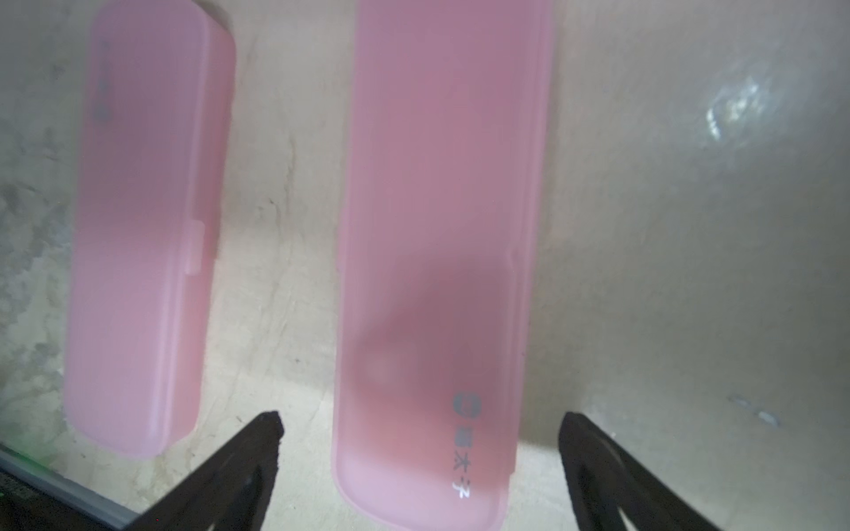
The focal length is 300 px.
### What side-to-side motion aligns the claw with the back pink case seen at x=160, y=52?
Left: 126 millimetres

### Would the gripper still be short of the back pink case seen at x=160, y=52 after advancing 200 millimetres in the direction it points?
No

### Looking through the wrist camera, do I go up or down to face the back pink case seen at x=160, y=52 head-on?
Up

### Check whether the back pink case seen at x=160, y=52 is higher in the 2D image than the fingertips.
Yes

